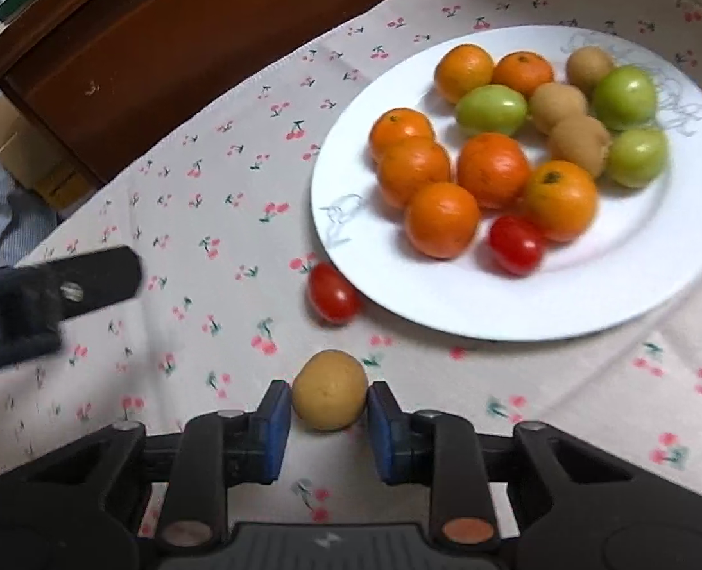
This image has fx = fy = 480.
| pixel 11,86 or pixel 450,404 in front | pixel 450,404 |
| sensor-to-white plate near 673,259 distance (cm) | 14.6 |
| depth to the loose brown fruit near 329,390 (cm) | 14.3 |
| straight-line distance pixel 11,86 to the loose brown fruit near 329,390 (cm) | 39.4 |
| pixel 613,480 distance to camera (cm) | 6.8 |
